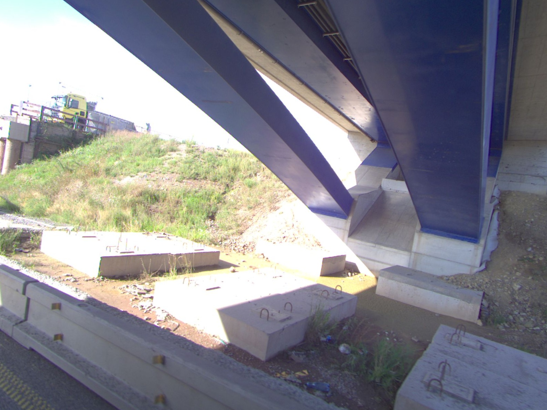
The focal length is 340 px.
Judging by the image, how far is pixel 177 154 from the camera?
909 inches

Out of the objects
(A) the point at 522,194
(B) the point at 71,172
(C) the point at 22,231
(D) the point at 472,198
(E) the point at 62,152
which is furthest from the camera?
(E) the point at 62,152

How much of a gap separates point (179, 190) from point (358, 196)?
956 cm

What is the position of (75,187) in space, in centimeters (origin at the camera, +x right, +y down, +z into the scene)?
(-950, -79, 1704)

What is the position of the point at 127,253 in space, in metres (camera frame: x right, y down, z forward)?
(-3.62, 1.16, 8.69)

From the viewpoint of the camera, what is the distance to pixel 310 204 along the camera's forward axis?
15212 mm

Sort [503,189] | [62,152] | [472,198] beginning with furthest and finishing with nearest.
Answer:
[62,152]
[503,189]
[472,198]

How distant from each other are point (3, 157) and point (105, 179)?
1395cm

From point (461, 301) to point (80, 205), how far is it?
14.2m

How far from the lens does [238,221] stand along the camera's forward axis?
16.9 meters

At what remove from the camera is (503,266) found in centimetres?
1148

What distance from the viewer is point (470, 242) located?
38.7ft

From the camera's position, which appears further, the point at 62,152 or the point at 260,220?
the point at 62,152

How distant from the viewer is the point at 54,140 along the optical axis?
28218 millimetres

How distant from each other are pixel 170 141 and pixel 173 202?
7627mm

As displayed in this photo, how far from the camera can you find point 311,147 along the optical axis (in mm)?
11152

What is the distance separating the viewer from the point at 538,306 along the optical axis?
31.9ft

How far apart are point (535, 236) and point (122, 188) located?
18.8 metres

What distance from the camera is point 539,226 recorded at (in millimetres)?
12727

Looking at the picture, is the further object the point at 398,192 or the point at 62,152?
the point at 62,152

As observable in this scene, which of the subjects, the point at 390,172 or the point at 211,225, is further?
the point at 390,172

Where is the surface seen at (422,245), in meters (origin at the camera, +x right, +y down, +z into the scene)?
(5.75, 1.49, 12.73)

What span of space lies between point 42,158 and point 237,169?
52.9ft
